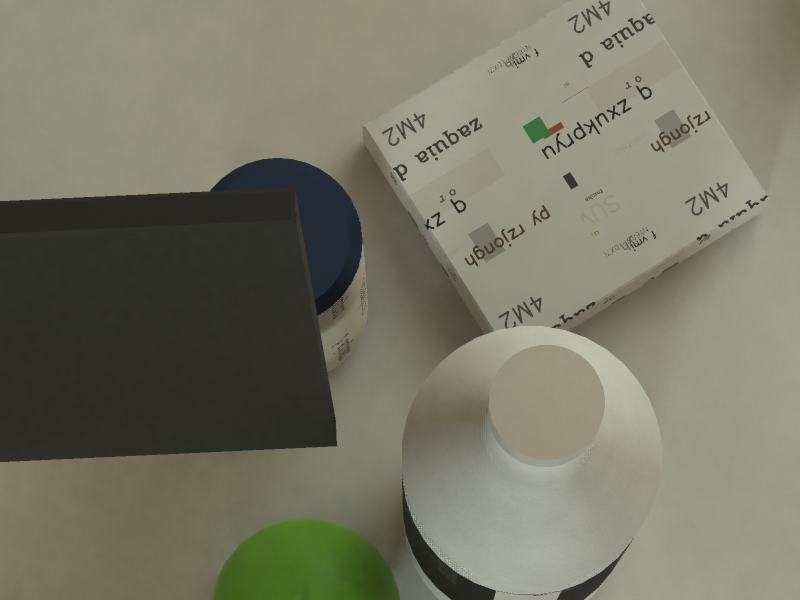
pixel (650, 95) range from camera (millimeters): 1180
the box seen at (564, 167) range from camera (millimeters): 1176
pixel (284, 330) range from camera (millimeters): 846
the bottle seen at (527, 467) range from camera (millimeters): 912
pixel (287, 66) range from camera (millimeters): 1211
